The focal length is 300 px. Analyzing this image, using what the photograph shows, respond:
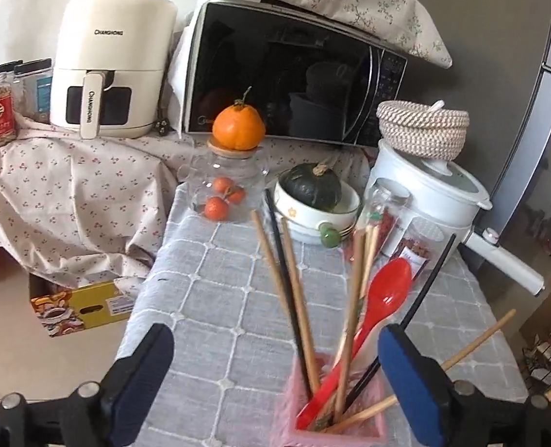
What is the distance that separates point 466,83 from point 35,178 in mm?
980

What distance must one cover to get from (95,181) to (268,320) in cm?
39.0

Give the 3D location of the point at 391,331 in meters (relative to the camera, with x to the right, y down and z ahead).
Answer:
(0.045, 0.040, 0.103)

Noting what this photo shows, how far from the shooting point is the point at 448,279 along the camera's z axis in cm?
51.0

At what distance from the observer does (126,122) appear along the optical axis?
1.629ft

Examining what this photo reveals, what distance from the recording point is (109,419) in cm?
5.7

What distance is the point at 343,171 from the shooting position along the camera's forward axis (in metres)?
0.736

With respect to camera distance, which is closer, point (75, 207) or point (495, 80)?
point (75, 207)

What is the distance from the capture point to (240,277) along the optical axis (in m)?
0.408

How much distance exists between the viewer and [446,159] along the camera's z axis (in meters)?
0.450

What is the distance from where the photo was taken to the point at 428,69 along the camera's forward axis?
687 mm

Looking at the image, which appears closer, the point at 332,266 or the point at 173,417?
the point at 173,417

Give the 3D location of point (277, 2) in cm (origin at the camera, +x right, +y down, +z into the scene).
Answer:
(0.4, -38.8, 41.5)

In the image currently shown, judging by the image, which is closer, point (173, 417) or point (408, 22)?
point (173, 417)

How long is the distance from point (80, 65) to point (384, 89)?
0.613m

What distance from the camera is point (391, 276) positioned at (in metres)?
0.186

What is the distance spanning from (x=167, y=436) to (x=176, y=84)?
55.3cm

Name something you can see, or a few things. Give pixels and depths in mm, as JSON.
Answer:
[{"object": "red spoon", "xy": [388, 287], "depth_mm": 185}, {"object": "orange", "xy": [238, 125], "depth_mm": 424}, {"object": "microwave", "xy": [288, 74], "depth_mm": 509}, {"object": "dark green squash", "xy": [312, 186], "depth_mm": 484}, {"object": "table", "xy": [240, 283], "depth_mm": 400}, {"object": "pink basket", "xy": [326, 440], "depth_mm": 165}]
